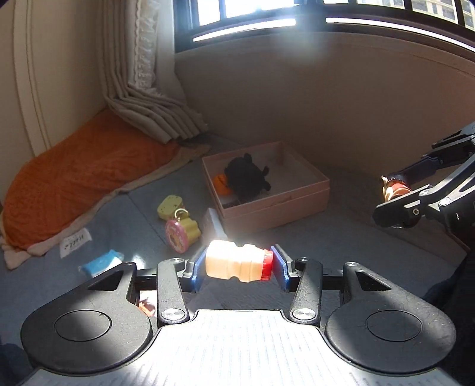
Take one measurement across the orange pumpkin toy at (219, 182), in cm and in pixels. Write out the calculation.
Physical size ≈ 4.9 cm
Endpoints: (216, 175), (225, 196)
Size in the image = √((225 − 216)² + (196 − 175)²) = 23 px
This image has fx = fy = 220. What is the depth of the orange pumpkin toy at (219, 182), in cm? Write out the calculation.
Distance from the camera = focal length × physical size ÷ size in the image = 220 × 4.9 ÷ 23 = 46.9 cm
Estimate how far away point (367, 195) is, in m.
0.42
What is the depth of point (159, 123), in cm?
59.1
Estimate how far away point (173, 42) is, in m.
0.61
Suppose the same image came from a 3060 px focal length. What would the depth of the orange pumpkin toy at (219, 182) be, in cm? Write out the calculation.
Distance from the camera = focal length × physical size ÷ size in the image = 3060 × 4.9 ÷ 23 = 651.9 cm
